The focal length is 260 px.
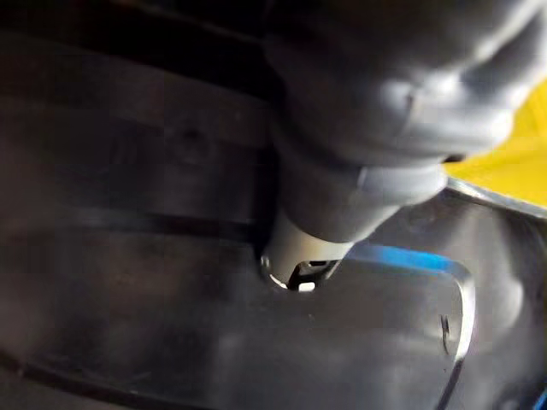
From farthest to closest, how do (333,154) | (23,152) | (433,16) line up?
(23,152) → (333,154) → (433,16)

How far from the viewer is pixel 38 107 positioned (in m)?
0.108

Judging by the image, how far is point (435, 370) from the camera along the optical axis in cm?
16.5

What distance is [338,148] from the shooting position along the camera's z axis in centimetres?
6.3

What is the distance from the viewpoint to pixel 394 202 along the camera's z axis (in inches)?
2.89

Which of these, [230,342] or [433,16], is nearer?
[433,16]

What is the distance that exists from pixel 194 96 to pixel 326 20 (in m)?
0.078

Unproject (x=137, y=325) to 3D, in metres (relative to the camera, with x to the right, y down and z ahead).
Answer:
(-0.070, 0.055, 0.127)

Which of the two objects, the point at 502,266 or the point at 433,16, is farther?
the point at 502,266

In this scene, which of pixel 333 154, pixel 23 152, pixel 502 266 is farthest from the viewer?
pixel 502 266

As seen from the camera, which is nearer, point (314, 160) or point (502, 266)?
point (314, 160)

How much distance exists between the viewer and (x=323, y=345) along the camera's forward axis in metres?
0.140

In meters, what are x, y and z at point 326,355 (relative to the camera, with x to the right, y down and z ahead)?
(0.025, 0.079, 0.142)

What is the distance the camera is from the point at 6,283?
0.117 meters

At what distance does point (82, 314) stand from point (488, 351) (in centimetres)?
24.0

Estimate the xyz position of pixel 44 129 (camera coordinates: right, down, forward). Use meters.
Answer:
(-0.100, -0.035, 0.110)

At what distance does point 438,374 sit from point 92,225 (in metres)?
0.217

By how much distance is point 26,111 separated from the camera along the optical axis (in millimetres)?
108

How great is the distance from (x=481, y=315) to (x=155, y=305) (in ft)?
0.645

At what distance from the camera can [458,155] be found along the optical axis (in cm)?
6.6

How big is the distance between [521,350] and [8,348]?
29.5cm

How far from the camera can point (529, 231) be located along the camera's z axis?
0.158 m

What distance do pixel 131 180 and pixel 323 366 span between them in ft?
0.452
